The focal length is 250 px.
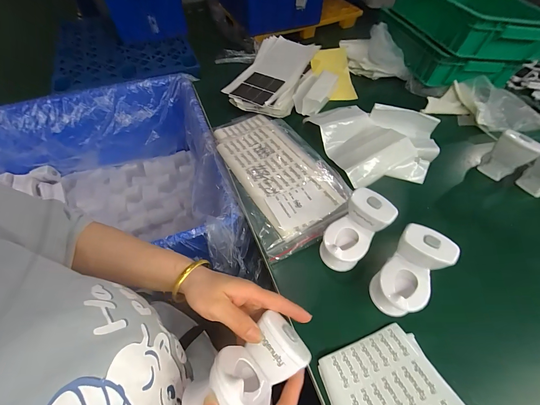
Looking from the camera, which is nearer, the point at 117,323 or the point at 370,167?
the point at 117,323

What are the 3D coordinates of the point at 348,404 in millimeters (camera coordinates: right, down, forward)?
(90, 234, 293)

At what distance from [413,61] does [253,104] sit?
41.6 cm

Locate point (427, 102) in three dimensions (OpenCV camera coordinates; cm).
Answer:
(37.2, -23.7, 59.8)

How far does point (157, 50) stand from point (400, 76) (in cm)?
195.6

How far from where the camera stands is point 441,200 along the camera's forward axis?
0.486 metres

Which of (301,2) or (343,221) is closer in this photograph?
(343,221)

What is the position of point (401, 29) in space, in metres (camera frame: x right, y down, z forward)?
(0.320, -0.423, 0.618)

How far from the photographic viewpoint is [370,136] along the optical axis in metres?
0.526

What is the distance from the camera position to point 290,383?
10.60 inches

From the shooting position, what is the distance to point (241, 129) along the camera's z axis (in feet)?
1.888

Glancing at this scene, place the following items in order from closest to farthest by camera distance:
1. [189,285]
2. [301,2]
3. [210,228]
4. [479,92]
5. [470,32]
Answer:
[189,285]
[210,228]
[470,32]
[479,92]
[301,2]

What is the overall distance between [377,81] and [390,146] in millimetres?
303

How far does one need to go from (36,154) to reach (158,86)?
1.324 ft

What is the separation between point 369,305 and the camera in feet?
1.225

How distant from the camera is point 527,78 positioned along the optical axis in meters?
0.670

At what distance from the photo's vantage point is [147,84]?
71.1cm

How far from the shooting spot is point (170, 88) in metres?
0.732

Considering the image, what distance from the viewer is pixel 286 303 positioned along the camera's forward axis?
0.298 m

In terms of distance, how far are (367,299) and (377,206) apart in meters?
0.141

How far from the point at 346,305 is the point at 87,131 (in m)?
0.801

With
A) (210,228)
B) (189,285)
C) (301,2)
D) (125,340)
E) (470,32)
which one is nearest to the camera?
(125,340)

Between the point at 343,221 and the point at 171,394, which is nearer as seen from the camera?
the point at 171,394
